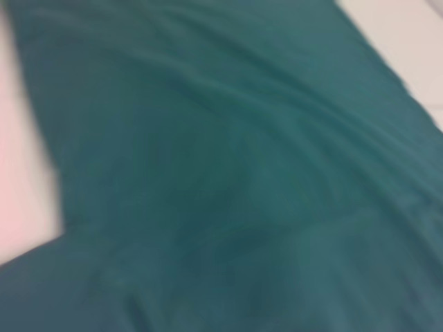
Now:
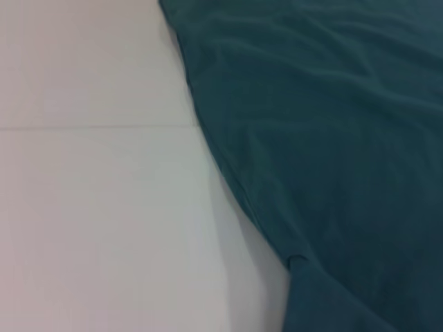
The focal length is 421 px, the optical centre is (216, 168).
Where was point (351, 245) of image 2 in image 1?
[171, 199]
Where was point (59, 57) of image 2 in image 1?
out of view
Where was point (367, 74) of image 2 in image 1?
[210, 58]
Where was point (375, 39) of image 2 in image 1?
[222, 27]
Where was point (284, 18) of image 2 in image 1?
out of view
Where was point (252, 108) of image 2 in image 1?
[103, 78]
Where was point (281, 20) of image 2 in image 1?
out of view
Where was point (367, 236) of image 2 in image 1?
[185, 192]
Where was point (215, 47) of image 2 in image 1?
[73, 13]
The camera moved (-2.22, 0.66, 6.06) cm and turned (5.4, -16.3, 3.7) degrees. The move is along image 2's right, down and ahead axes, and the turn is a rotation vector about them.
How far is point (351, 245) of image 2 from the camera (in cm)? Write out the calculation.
Match in image 1: (171, 199)
Lens distortion: small
Without the rotation = (171, 199) rotated by (-5.4, 16.3, -3.7) degrees = (295, 239)
Parallax in x = 295 - 351 = -56 px
Pixels from centre = 295 - 216 = 79 px
Depth = (focal length * move right - pixels from centre * move ahead) / parallax = (421 * (-2.22) - 79 * 6.06) / (-56) = (-934.62 - 478.74) / (-56) = -1413.36 / (-56) = 25.2 cm
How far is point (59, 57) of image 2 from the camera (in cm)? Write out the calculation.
Match in image 1: out of view, so can't triangulate
Estimated depth ~ 34.6 cm
